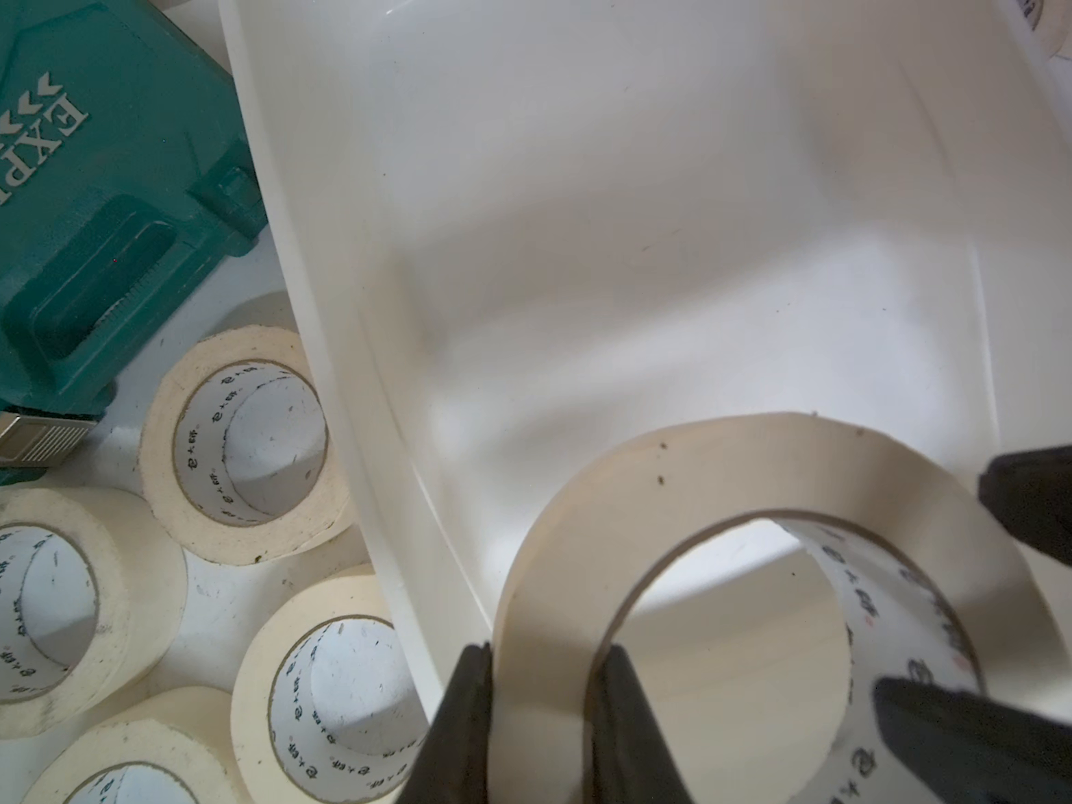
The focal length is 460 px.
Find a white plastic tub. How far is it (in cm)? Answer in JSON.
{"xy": [622, 218], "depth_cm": 28.0}
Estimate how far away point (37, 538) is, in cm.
25.8
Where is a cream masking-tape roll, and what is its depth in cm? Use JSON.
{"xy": [330, 726], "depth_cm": 25.2}
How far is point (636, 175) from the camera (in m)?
0.283
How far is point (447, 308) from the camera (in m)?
0.276
